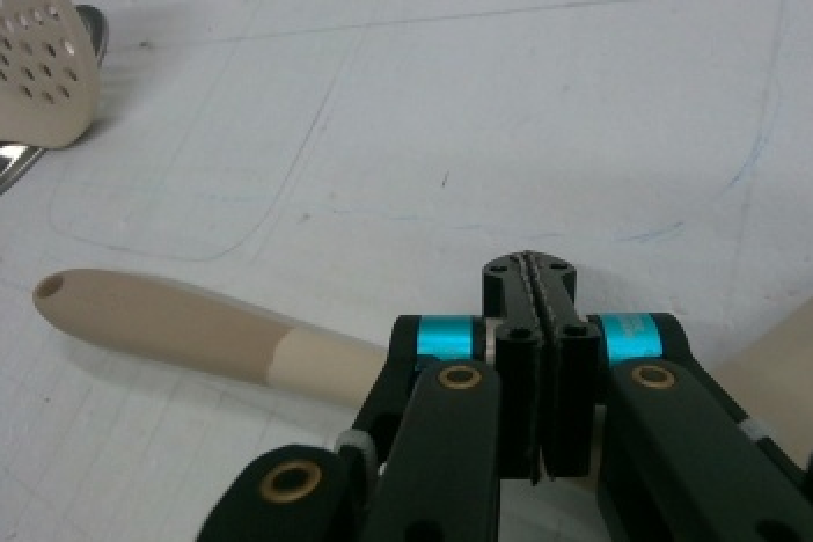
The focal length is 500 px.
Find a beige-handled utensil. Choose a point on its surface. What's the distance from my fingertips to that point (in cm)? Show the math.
Where the fingertips would meet: at (513, 306), depth ≈ 11.2 cm
Beige-handled utensil: at (149, 318), depth ≈ 14.6 cm
Forward = object depth - fingertip depth = 14.6 - 11.2 = 3.4 cm
Right of the fingertips ≈ -10.3 cm
Down from the fingertips ≈ 0.6 cm
Total distance = √(forward² + right² + down²) = √(3.4² + (-10.3)² + 0.6²) = 10.9 cm
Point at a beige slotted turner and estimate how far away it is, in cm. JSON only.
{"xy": [40, 86], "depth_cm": 23.2}
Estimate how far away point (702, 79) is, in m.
0.117
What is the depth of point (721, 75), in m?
0.116
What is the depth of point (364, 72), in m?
0.169
